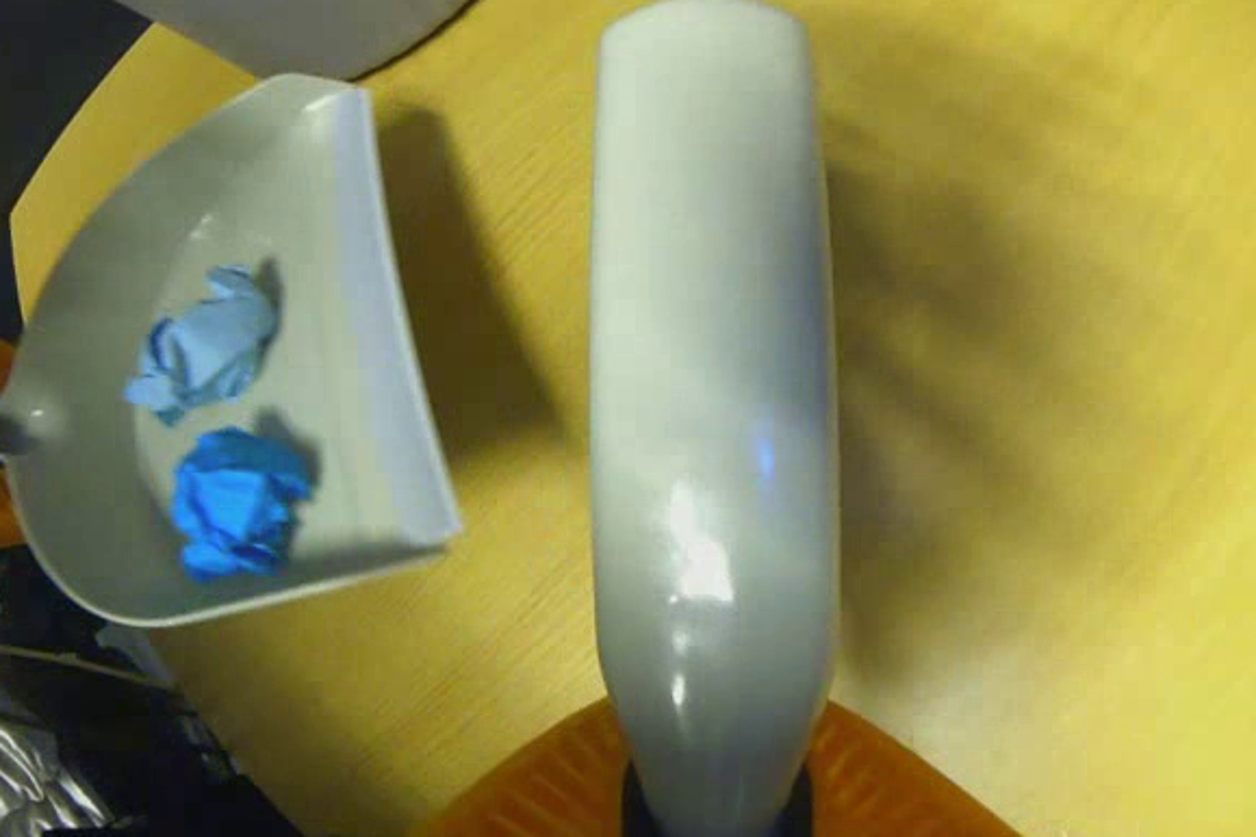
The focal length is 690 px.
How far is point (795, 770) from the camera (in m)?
0.096
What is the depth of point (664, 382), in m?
0.096
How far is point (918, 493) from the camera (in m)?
0.163
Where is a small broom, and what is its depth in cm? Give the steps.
Position in the image: (706, 363)
Opposite edges: (594, 572), (839, 565)
Size in the image = √((839 − 594)² + (572 − 565)²) = 245 px
Real size ≈ 3.6 cm
Depth = focal length × real size / size in the image = 690 × 3.6 / 245 = 10.1 cm
